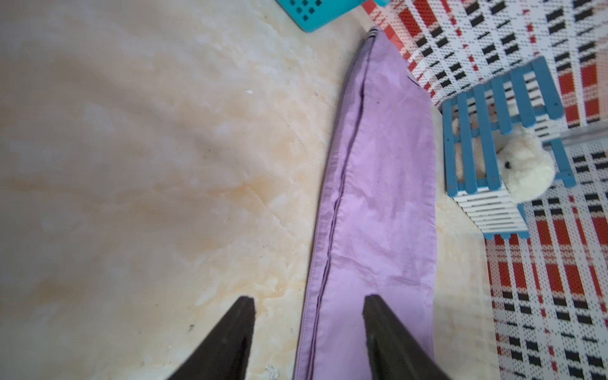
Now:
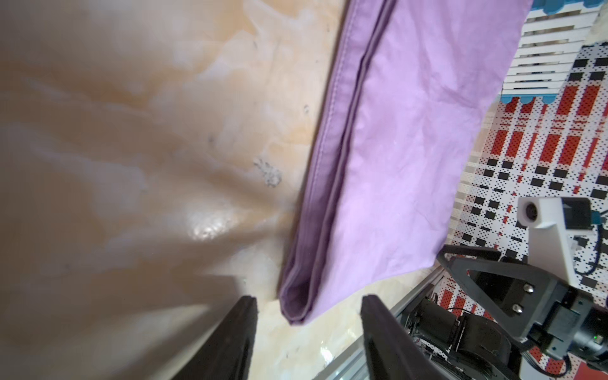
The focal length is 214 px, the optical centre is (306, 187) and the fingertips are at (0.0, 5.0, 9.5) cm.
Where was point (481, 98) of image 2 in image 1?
[421, 277]
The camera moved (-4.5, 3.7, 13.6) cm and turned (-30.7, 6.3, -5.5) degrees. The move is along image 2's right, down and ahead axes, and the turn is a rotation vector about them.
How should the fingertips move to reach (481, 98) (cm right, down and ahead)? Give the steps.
In image 1: (421, 277)
Lens distortion: small
Corrected for the turn = (421, 277) rotated by (30.7, -6.3, 5.5) degrees = (382, 164)
Disparity in x = 382 - 481 = -99 px
Pixels from centre = 382 - 306 = 76 px
Depth = (focal length × move right - pixels from centre × move ahead) / disparity = (214 × (-4.5) - 76 × 13.6) / (-99) = (-963 - 1033.6) / (-99) = -1996.6 / (-99) = 20.2 cm
Right of the camera ≈ 16.6 cm
Down from the camera ≈ -7.9 cm
From the fingertips = (right, down, depth) - fingertips = (16.6, -7.9, 20.2) - (0.0, 5.0, 9.5) = (16.6, -12.9, 10.7) cm
If I closed now, would that point be between the fingertips? no
